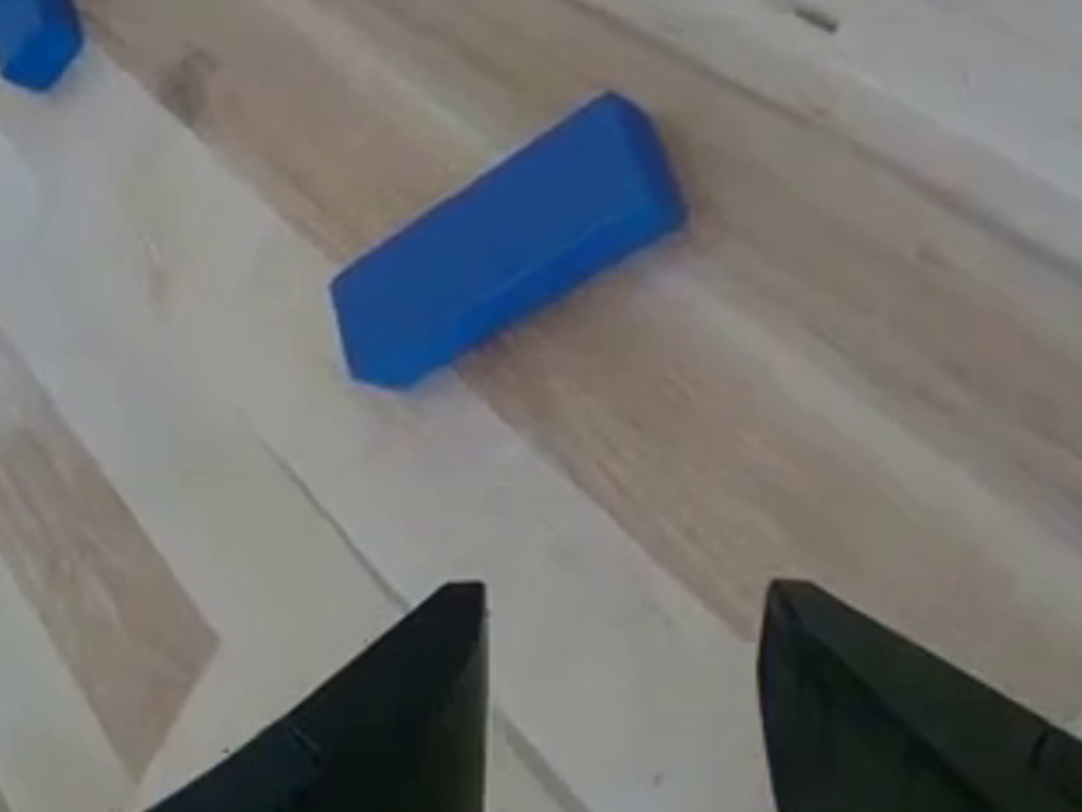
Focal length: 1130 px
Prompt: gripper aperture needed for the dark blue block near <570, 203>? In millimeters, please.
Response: About 27 millimeters

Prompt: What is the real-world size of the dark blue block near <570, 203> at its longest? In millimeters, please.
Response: About 77 millimeters

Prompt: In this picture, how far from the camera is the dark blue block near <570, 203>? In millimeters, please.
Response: About 209 millimeters

